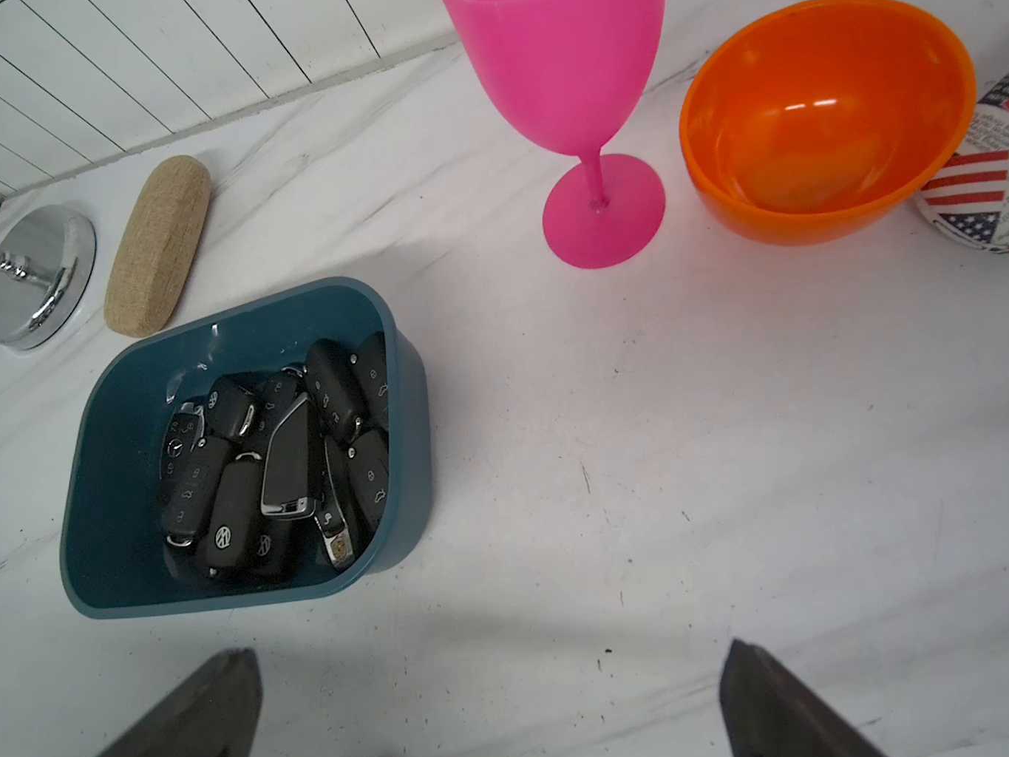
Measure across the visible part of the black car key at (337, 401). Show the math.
Physical span ≈ 6.6 cm
Endpoints: (316, 342), (351, 439)
Span in pixels = √((351 - 316)² + (439 - 342)²) = 103 px
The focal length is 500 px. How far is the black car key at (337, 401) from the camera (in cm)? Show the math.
Depth = focal length · physical span / span in pixels = 500 · 6.6 / 103 = 32.0 cm
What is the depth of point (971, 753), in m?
0.193
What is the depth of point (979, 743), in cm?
19.3
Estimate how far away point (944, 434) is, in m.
0.224
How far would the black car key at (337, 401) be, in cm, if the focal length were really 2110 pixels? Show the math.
Depth = focal length · physical span / span in pixels = 2110 · 6.6 / 103 = 135.2 cm
